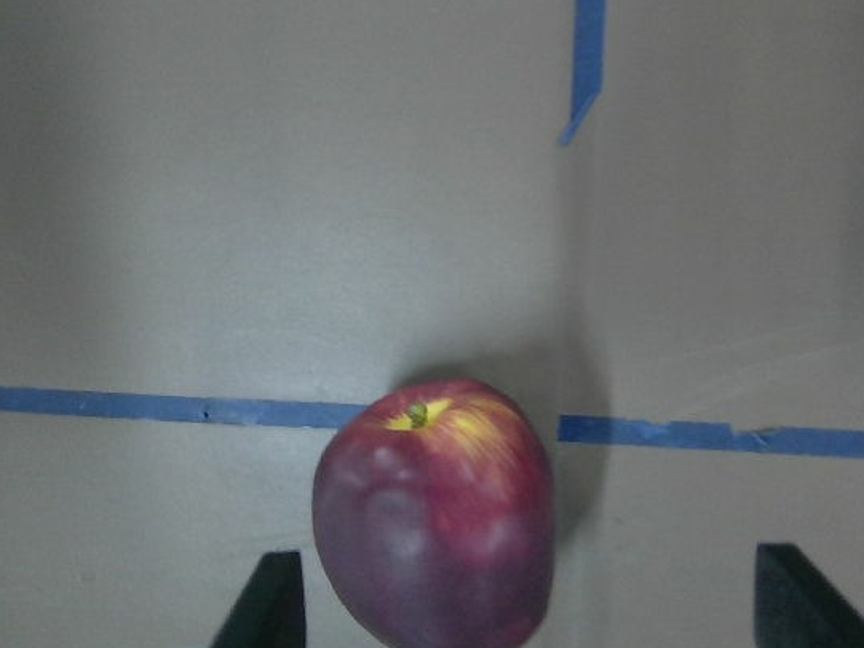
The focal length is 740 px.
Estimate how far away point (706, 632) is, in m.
0.269
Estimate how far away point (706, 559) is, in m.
0.265
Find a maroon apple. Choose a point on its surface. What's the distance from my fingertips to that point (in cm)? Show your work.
Where the fingertips would meet: pixel (524, 564), depth ≈ 16.0 cm
Maroon apple: pixel (432, 487), depth ≈ 21.3 cm
Forward = object depth - fingertip depth = 21.3 - 16.0 = 5.3 cm
Right of the fingertips ≈ -2.3 cm
Down from the fingertips ≈ -0.3 cm
Total distance = √(forward² + right² + down²) = √(5.3² + (-2.3)² + (-0.3)²) = 5.8 cm
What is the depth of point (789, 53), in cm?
23.6
